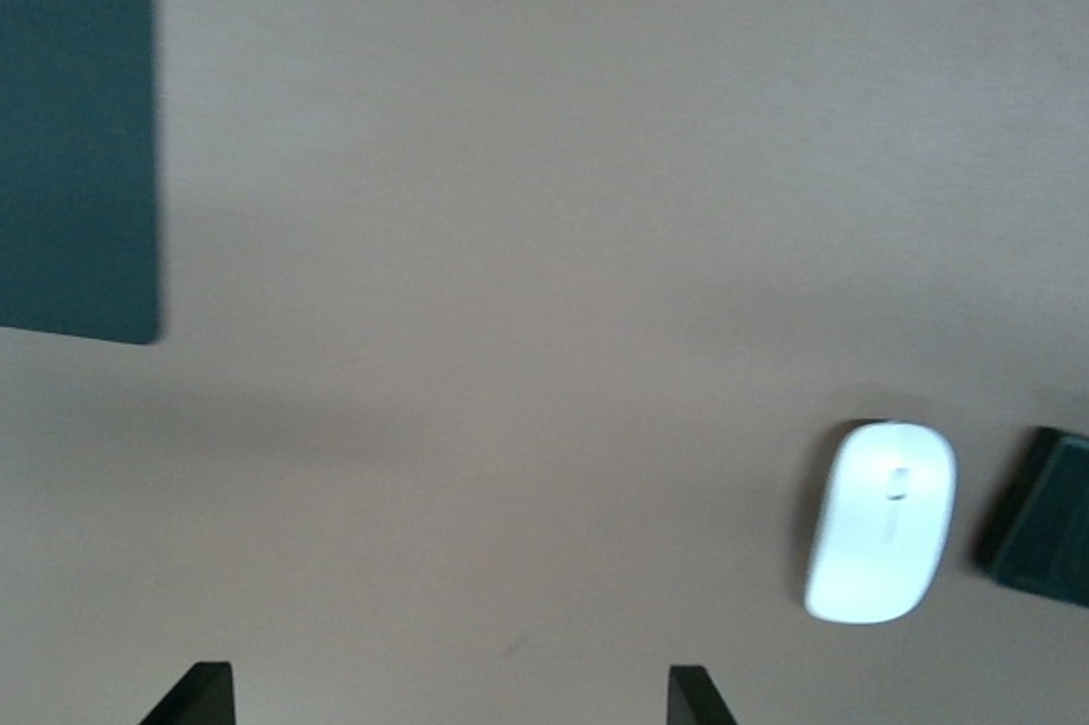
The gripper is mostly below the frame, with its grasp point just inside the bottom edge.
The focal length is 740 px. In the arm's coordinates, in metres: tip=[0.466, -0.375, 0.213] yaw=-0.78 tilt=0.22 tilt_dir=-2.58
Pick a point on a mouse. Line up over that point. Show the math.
Mouse: at (891, 489)
Going straight down, the gripper lands at: (498, 421)
Error right in the picture ≈ 0.189 m
Error up in the picture ≈ -0.028 m
Picture right, in the arm's axes = (cos(yaw), sin(yaw)) = (cos(-0.78), sin(-0.78)) = (0.711, -0.703)
Picture up, in the arm's axes = (-sin(yaw), cos(yaw)) = (0.703, 0.711)
Move = error right × picture right + error up × picture up = 0.189 × (0.711, -0.703) + (-0.028) × (0.703, 0.711) = (0.115, -0.153) m
Goal = tip + move = (0.466, -0.375) + (0.115, -0.153) = (0.581, -0.528) m
Distance to move = √(0.115² + (-0.153)²) = 0.191 m
Lined up already (within 0.02 m)? 0.191 ≥ 0.02, so no
